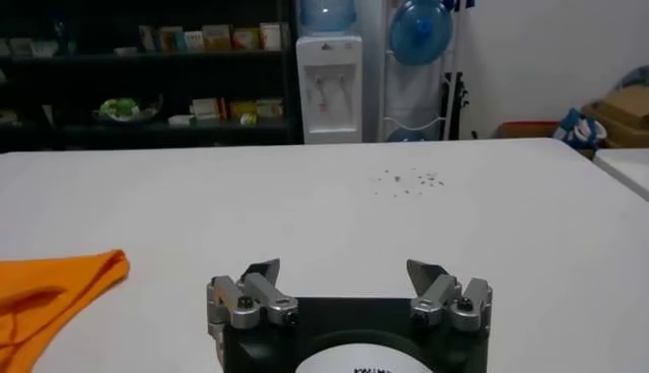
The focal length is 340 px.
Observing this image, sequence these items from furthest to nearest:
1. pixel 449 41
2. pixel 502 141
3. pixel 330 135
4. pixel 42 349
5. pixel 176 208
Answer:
pixel 330 135 → pixel 449 41 → pixel 502 141 → pixel 176 208 → pixel 42 349

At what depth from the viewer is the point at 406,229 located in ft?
1.441

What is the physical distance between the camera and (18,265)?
0.404m

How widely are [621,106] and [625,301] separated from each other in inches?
71.46

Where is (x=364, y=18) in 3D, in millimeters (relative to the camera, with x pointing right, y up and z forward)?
(189, 891, 1738)

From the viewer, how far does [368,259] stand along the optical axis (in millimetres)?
393

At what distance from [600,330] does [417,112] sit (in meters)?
1.773

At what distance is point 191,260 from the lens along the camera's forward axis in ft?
1.334

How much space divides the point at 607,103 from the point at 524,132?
1.261 ft

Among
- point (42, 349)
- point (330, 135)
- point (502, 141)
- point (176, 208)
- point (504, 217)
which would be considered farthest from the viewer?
point (330, 135)

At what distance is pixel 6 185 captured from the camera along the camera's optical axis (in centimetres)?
60.7

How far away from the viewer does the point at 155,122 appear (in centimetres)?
194.3

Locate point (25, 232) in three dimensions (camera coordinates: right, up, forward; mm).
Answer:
(-433, -61, 477)

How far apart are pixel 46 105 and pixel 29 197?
6.139ft

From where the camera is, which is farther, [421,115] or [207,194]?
[421,115]

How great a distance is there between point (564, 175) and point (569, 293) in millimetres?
273

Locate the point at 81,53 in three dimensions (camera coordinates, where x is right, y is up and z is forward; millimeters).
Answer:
(-1316, 731, 1776)

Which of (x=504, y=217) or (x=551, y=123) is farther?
(x=551, y=123)

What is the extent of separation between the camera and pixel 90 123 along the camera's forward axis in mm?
1975

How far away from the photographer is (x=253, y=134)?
6.566 ft

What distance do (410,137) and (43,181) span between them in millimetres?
1535

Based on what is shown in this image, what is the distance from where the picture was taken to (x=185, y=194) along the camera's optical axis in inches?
21.55

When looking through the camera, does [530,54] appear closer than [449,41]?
No
